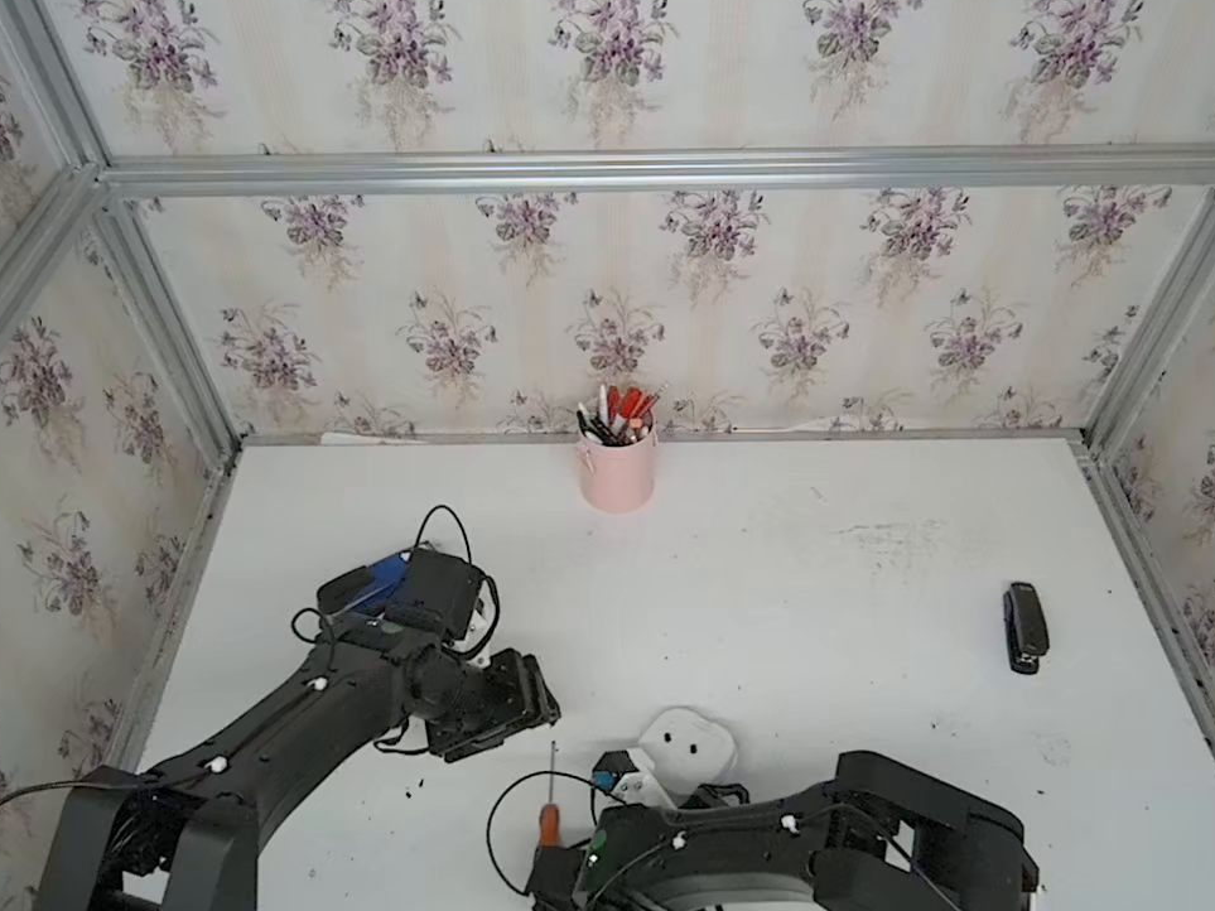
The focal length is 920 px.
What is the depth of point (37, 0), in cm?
83.3
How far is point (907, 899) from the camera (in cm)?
49.7
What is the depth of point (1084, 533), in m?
1.158
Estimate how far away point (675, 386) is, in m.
1.198
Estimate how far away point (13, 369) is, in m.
0.869
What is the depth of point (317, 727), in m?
0.546
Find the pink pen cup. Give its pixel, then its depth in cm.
(615, 478), 114.0 cm
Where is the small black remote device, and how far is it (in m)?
(1026, 631), 0.996 m
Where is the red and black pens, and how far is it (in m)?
(620, 418), 1.111 m
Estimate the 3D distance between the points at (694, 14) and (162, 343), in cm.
71.8
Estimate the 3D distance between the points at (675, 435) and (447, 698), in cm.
62.9
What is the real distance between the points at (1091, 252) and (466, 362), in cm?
76.7
